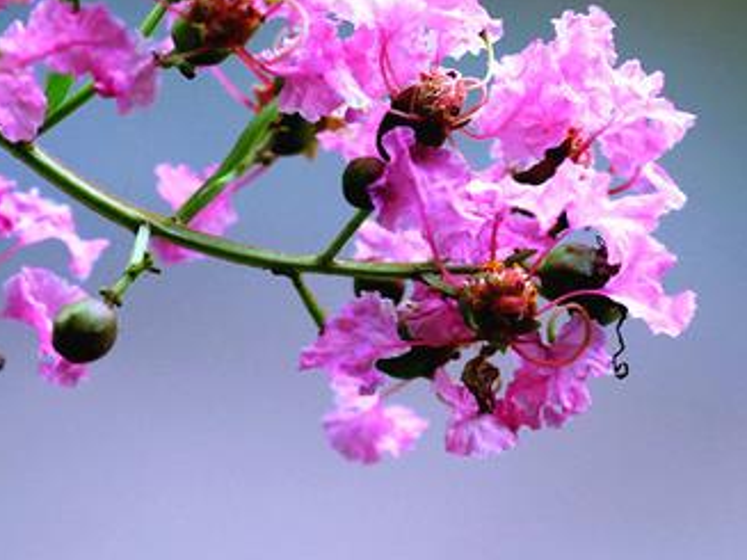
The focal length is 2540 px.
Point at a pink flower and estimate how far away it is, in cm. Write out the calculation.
Pixel: (579, 99)
Opposite edges: (492, 88), (693, 117)
Size in the image = √((693 - 492)² + (117 - 88)²) = 203 px
Actual size ≈ 2.2 cm
Distance = focal length × actual size / size in the image = 2540 × 2.2 / 203 = 27.5 cm
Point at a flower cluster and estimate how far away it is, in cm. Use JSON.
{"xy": [250, 19], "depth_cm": 26.9}
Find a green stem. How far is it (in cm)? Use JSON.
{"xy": [190, 236], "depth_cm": 28.0}
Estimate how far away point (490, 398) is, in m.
0.28
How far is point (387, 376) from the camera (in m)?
0.28
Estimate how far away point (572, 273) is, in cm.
27.2
